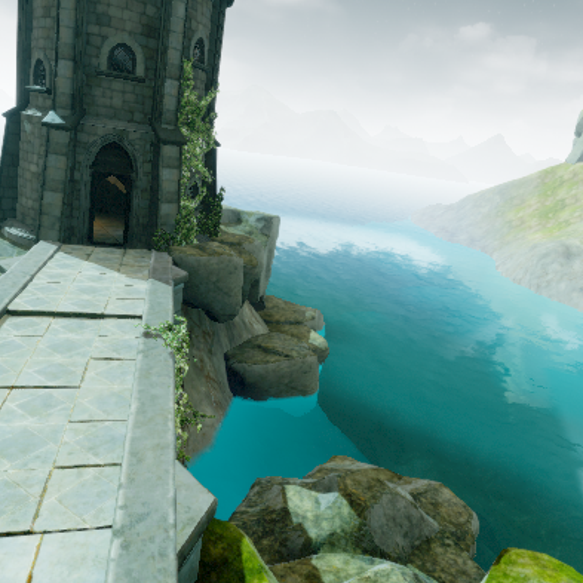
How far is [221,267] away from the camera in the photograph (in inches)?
647

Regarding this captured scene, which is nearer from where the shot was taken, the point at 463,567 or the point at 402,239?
the point at 463,567

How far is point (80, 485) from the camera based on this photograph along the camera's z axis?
247 inches

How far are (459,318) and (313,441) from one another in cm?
2688

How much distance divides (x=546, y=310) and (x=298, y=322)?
25.5 m

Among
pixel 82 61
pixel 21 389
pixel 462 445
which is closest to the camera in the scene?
pixel 21 389

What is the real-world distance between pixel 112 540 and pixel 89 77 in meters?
14.4

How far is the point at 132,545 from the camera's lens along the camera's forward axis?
534cm

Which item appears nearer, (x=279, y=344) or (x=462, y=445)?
(x=279, y=344)

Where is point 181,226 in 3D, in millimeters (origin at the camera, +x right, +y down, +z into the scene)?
(-3874, -2386, 16768)

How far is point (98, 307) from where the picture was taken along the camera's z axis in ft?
36.9

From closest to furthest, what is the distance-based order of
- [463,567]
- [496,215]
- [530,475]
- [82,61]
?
[463,567], [82,61], [530,475], [496,215]

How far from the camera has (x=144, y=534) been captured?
5.47 m

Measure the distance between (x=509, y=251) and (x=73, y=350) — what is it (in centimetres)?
5038

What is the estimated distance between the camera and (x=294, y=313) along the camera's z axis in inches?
935

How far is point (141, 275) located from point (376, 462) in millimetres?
20319

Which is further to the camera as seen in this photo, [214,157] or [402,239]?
[402,239]

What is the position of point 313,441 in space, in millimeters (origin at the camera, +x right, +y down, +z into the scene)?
(940, 5997, 20162)

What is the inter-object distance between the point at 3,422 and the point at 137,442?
6.87 ft

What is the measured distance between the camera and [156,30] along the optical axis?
15081mm

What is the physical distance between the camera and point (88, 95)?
15146 mm

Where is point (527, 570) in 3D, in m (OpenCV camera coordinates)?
(4.14, 4.81, 8.77)

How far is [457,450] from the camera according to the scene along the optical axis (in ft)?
102
